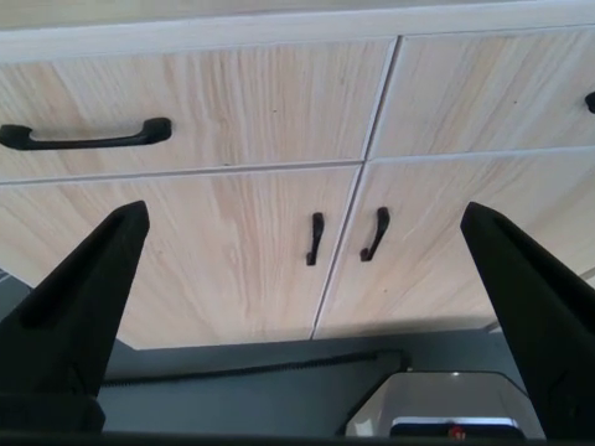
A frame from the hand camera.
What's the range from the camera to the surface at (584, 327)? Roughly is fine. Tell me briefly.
That's 9 centimeters.
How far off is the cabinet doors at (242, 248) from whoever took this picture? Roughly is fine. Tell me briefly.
It's about 51 centimeters away.
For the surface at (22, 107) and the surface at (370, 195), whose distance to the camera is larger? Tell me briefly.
The surface at (370, 195) is the more distant one.
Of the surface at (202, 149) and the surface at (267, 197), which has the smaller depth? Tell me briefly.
That's the surface at (202, 149).
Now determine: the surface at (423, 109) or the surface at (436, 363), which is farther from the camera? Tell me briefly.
That's the surface at (436, 363).
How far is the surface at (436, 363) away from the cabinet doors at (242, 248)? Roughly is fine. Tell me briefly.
Straight line: 74 centimeters.
